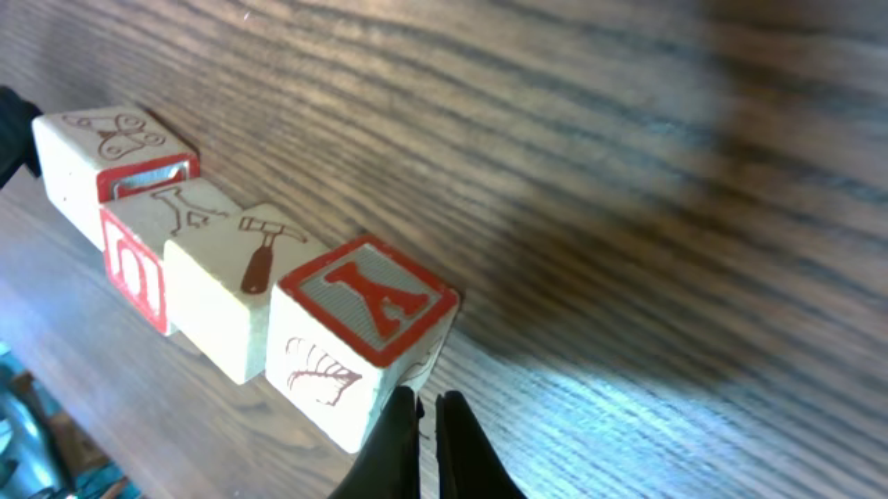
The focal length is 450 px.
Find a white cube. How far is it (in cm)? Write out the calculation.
Location: (365, 307)
Edge pixels: (290, 399), (415, 264)
Apparent size = √((415 - 290)² + (399 - 264)²) = 184 px
Physical size ≈ 4.1 cm
Distance = focal length · physical size / apparent size = 450 · 4.1 / 184 = 10.0 cm
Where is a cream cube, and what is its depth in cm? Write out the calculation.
Location: (113, 154)
Edge pixels: (48, 198), (154, 119)
Apparent size = √((154 - 48)² + (198 - 119)²) = 132 px
Physical size ≈ 3.9 cm
Distance = focal length · physical size / apparent size = 450 · 3.9 / 132 = 13.3 cm
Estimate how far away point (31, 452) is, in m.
1.439
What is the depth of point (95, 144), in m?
0.124
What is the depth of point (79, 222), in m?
0.132
